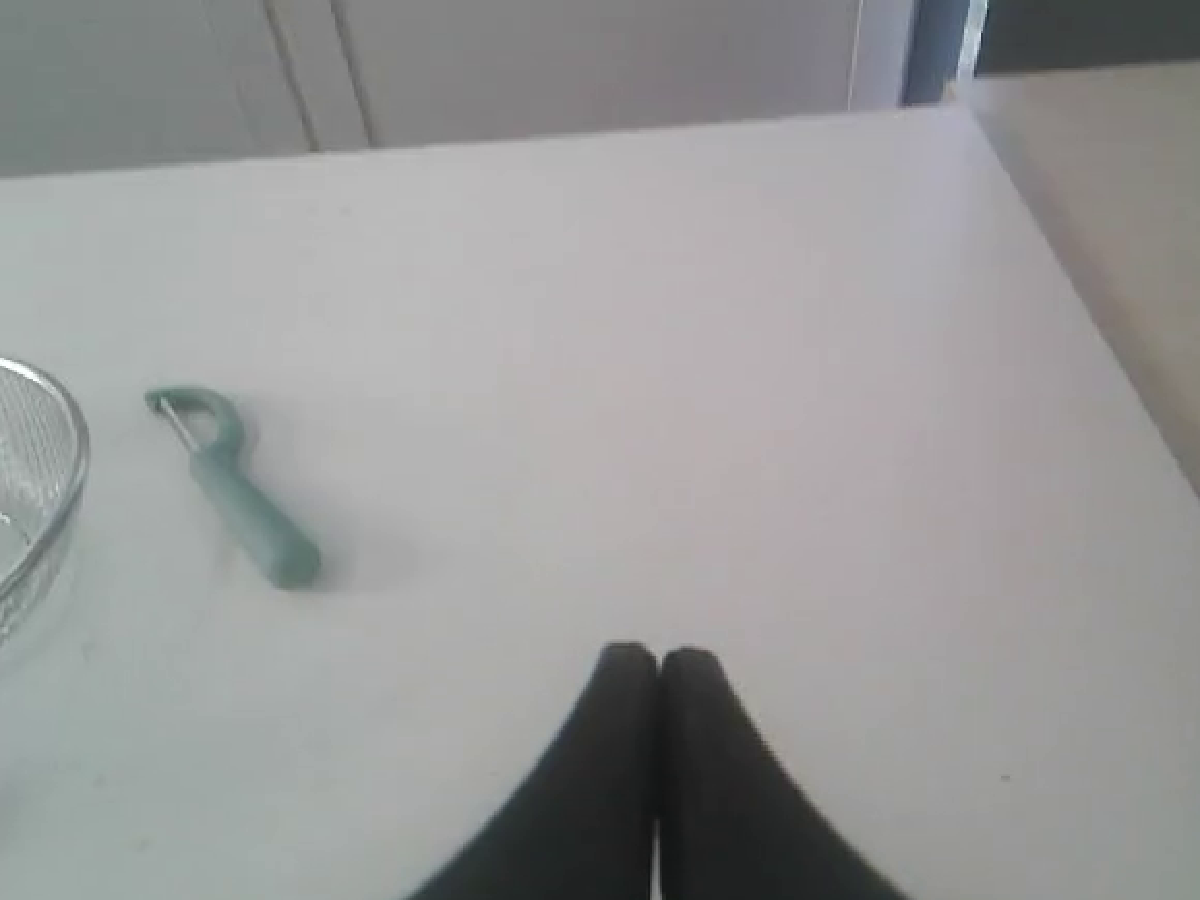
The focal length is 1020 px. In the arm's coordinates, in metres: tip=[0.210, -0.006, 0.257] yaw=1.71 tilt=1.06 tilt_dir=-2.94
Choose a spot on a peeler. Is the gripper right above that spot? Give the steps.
Peeler: pixel (278, 547)
Where the gripper would land: below the image
Offset right in the image ~ -0.184 m
Offset up in the image ~ 0.201 m
Image right, in the arm's axes = (cos(yaw), sin(yaw)) = (cos(1.71), sin(1.71)) = (-0.139, 0.990)
Image up, in the arm's axes = (-sin(yaw), cos(yaw)) = (-0.990, -0.139)
Move = offset right * image right + offset up * image up = -0.184 * (-0.139, 0.990) + 0.201 * (-0.990, -0.139) = (-0.173, -0.210) m
Goal = tip + move = (0.210, -0.006) + (-0.173, -0.210) = (0.037, -0.216) m
Length of the move = sqrt((-0.173)**2 + (-0.210)**2) = 0.272 m
Lined up (within 0.02 m)? 0.272 >= 0.02, so no
